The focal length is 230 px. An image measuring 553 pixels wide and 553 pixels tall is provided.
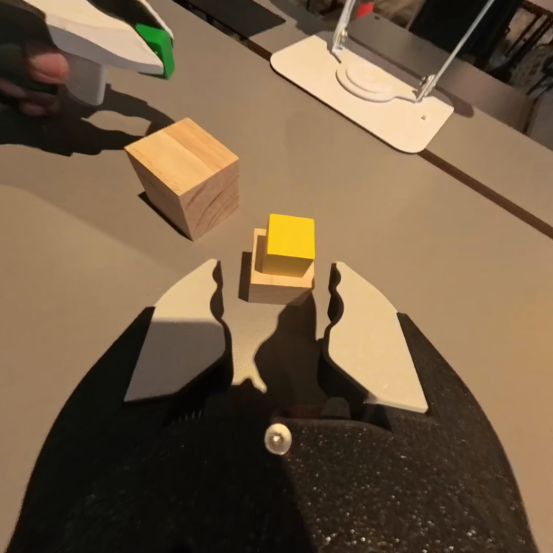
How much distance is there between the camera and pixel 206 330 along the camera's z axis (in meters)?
0.079

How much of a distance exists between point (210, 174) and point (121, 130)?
0.141m

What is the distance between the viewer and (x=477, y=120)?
326 millimetres

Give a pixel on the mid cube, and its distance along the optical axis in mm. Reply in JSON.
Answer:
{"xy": [279, 289], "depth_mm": 142}

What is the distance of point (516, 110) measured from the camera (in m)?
1.351

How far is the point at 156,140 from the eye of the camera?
151 millimetres

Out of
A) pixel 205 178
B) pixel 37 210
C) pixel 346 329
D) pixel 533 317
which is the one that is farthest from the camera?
pixel 533 317

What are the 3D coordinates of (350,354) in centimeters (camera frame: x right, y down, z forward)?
(2.3, 2.4, 7.1)

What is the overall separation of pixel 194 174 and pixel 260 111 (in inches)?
6.63

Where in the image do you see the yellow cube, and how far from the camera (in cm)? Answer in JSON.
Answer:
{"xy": [290, 242], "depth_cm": 12.0}

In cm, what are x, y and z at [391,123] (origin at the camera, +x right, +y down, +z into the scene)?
(14.0, -18.6, 28.3)

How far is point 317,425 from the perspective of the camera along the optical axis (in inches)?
2.00

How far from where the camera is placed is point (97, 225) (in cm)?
17.4

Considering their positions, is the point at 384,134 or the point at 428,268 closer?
the point at 428,268

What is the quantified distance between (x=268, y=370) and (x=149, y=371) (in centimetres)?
9.9

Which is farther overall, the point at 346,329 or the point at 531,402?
the point at 531,402

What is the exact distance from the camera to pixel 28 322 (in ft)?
0.465

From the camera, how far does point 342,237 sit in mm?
206

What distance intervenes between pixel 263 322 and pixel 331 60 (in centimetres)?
37.5
